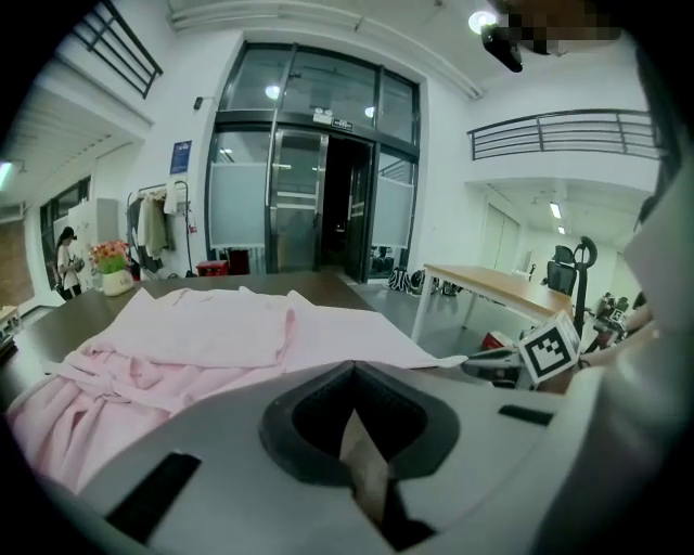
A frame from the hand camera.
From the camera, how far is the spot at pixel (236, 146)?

Depth: 171 cm.

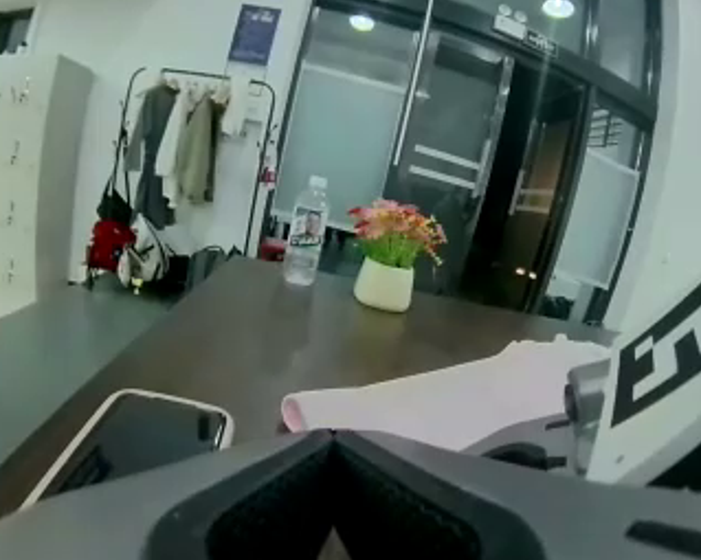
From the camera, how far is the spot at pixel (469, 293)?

Depth: 332 cm.

